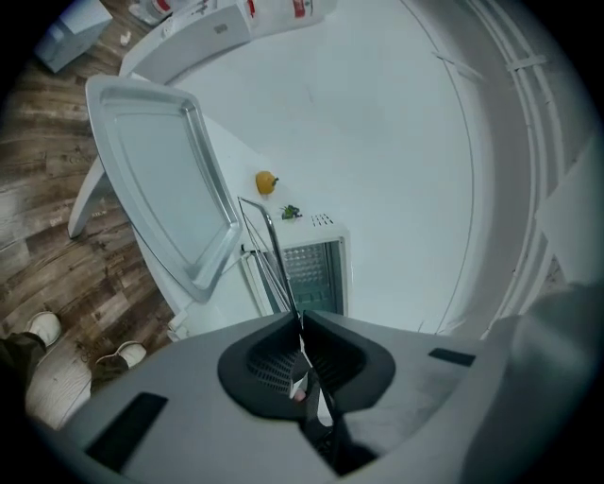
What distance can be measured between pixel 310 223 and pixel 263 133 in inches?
20.64

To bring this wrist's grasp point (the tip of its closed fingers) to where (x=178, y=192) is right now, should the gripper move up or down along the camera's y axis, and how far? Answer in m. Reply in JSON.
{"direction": "up", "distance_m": 0.130}

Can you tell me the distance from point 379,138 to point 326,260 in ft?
2.128

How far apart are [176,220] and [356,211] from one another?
69.7 centimetres

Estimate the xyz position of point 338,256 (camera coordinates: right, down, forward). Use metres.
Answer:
(0.092, 0.035, 0.338)

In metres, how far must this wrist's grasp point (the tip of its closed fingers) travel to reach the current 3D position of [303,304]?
0.501

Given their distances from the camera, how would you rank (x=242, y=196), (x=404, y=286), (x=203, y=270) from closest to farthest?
(x=203, y=270)
(x=242, y=196)
(x=404, y=286)

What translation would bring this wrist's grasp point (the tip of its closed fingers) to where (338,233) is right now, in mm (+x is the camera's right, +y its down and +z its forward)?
(74, -71, 192)

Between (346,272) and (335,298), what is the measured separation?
0.155 meters

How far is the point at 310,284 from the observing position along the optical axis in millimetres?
642

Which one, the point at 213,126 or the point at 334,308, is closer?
the point at 213,126

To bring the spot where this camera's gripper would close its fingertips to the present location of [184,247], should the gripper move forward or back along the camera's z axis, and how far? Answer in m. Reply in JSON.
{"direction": "forward", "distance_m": 0.068}

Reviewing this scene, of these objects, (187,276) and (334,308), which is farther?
(334,308)

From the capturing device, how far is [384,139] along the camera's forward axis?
55.1 cm

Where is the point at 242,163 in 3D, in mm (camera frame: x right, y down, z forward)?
(-196, -266, 423)

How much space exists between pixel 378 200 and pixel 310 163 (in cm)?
39.0

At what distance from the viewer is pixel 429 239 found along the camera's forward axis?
711mm

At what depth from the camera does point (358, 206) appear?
0.669 meters

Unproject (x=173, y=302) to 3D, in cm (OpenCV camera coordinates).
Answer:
(-16.2, 7.6, 13.7)

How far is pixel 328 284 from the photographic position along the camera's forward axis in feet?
2.048

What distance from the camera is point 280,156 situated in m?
0.601

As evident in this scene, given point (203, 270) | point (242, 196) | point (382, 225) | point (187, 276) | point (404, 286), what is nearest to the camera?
point (187, 276)

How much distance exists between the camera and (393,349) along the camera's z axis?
0.049m

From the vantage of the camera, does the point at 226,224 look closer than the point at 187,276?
No

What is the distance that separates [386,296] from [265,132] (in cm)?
119.3

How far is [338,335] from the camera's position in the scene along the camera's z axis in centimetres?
6.9

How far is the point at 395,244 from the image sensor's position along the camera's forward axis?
72.9 cm
